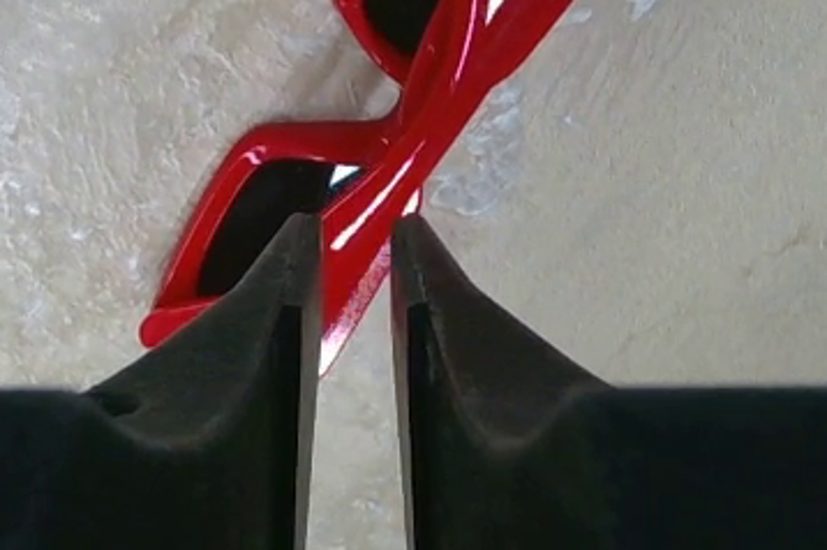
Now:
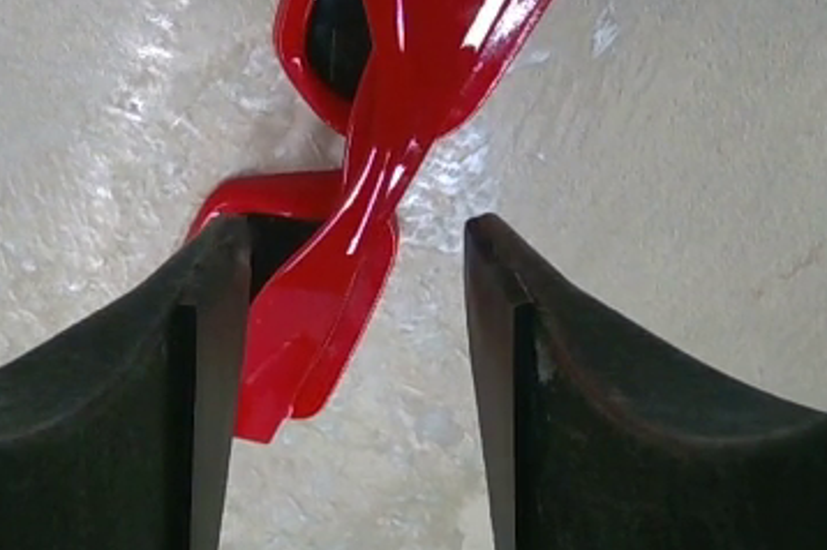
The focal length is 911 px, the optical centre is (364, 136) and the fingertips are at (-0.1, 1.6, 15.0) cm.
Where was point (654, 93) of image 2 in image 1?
[682, 62]
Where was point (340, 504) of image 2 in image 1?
[318, 485]
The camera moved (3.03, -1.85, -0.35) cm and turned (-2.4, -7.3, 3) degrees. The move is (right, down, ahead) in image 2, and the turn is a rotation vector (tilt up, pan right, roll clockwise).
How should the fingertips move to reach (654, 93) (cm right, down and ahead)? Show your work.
Same point in image 1: (682, 62)
Lens distortion: small
With the camera's turn undone = (682, 62) rotated by (2.4, 7.3, -3) degrees = (815, -3)
Parallax in x = 815 − 654 = 161 px
Pixels from centre = 815 − 364 = 451 px
Depth = (focal length × move right − pixels from centre × move ahead) ÷ parallax = (911 × 3.03 − 451 × (-0.35)) ÷ 161 = (2760.33 − (-157.85)) ÷ 161 = 2918.18 ÷ 161 = 18.1 cm
Right of the camera = (x − centre x) × depth ÷ focal length = (654 − 364) × 18.1 ÷ 911 = 5.8 cm
Down from the camera = (y − centre y) × depth ÷ focal length = (93 − 136) × 18.1 ÷ 911 = -0.9 cm
From the fingertips = (right, down, depth) − fingertips = (5.8, -0.9, 18.1) − (-0.1, 1.6, 15.0) = (5.9, -2.5, 3.1) cm
Would the fingertips close on that exact spot? no
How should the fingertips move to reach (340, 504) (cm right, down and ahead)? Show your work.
Same point in image 1: (318, 485)
Lens distortion: small
With the camera's turn undone = (318, 485) rotated by (2.4, 7.3, -3) degrees = (451, 442)
Parallax in x = 451 − 340 = 111 px
Pixels from centre = 451 − 364 = 87 px
Depth = (focal length × move right − pixels from centre × move ahead) ÷ parallax = (911 × 3.03 − 87 × (-0.35)) ÷ 111 = (2760.33 − (-30.45)) ÷ 111 = 2790.78 ÷ 111 = 25.1 cm
Right of the camera = (x − centre x) × depth ÷ focal length = (340 − 364) × 25.1 ÷ 911 = -0.7 cm
Down from the camera = (y − centre y) × depth ÷ focal length = (504 − 136) × 25.1 ÷ 911 = 10.1 cm
From the fingertips = (right, down, depth) − fingertips = (-0.7, 10.1, 25.1) − (-0.1, 1.6, 15.0) = (-0.6, 8.5, 10.1) cm
Would the fingertips close on that exact spot? no
